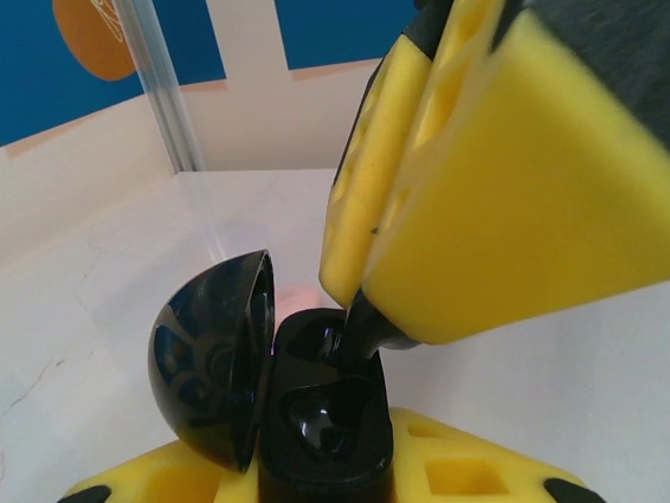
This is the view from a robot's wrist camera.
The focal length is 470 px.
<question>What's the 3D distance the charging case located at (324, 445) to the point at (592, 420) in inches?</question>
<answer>8.7 inches</answer>
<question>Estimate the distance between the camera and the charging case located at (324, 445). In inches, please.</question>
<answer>2.8 inches</answer>
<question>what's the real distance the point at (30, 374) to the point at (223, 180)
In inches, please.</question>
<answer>15.9 inches</answer>
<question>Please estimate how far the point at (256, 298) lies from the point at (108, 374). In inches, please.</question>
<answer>12.2 inches</answer>
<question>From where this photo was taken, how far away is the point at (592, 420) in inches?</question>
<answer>9.4 inches</answer>
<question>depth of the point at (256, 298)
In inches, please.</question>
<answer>3.3 inches</answer>
